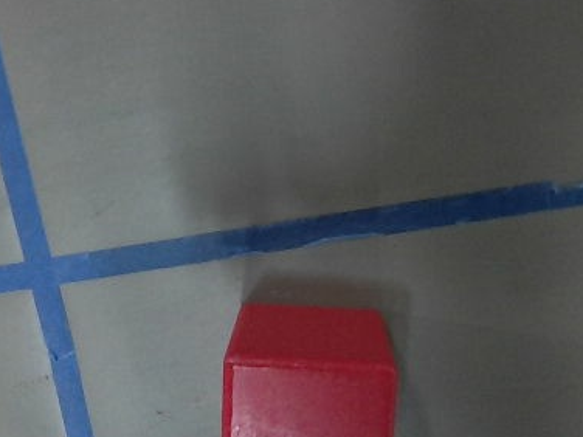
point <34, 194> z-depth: 24.0 centimetres
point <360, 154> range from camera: 23.5 centimetres
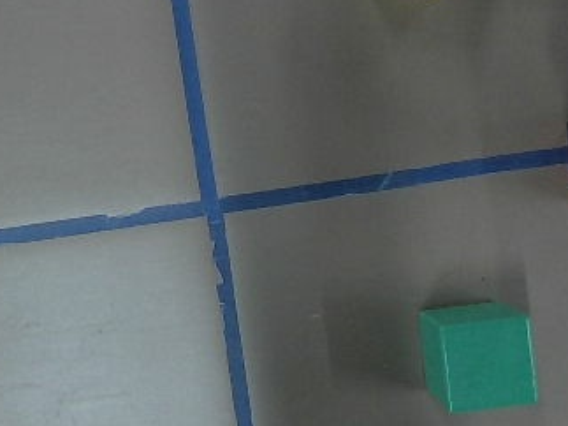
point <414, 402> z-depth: 49.8 centimetres
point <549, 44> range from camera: 49.3 centimetres
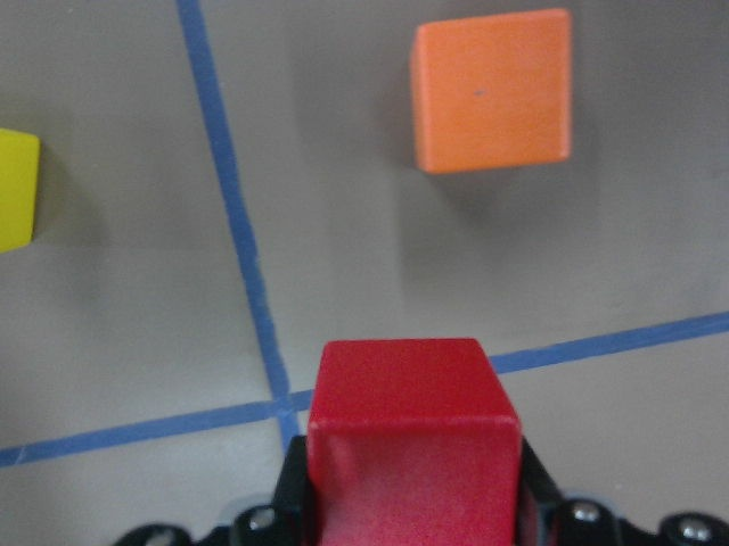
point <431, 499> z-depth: 12.4 centimetres
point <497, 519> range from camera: 12.5 centimetres
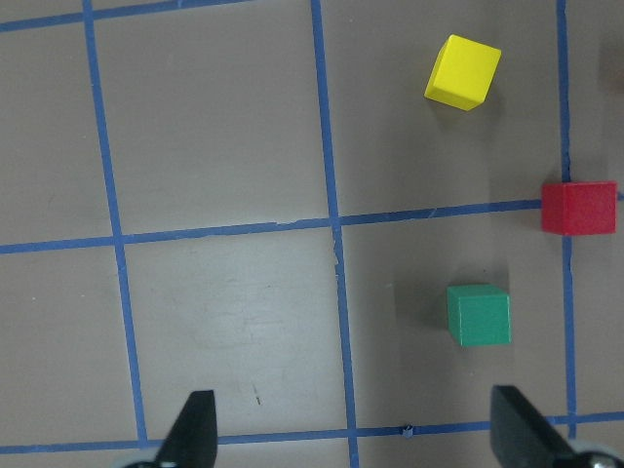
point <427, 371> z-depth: 49.5 centimetres
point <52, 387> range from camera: 51.8 centimetres
